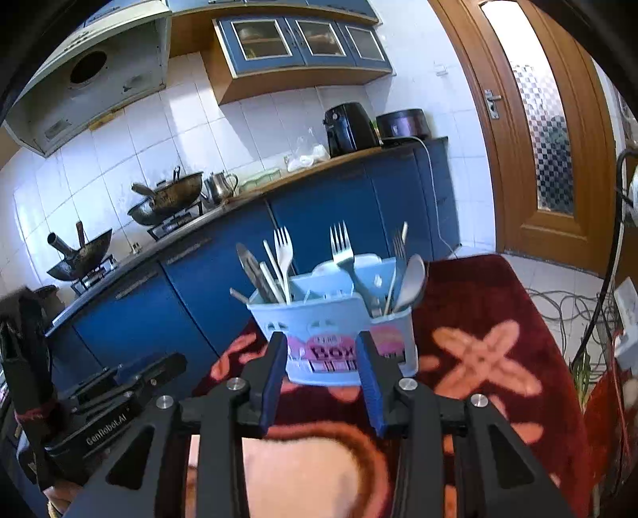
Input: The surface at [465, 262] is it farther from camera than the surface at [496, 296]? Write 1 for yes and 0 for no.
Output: 1
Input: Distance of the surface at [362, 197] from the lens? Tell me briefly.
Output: Its depth is about 94.7 cm.
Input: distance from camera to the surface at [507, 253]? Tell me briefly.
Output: The surface at [507, 253] sits about 126.6 cm away.
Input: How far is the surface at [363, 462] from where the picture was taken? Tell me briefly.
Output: It's 19.4 cm away.
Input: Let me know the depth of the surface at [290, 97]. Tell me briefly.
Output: I'd estimate 115.5 cm.
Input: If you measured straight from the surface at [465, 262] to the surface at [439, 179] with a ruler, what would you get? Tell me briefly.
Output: About 106.2 cm apart.
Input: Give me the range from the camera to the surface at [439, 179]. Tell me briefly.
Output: Roughly 126.0 cm from the viewpoint.
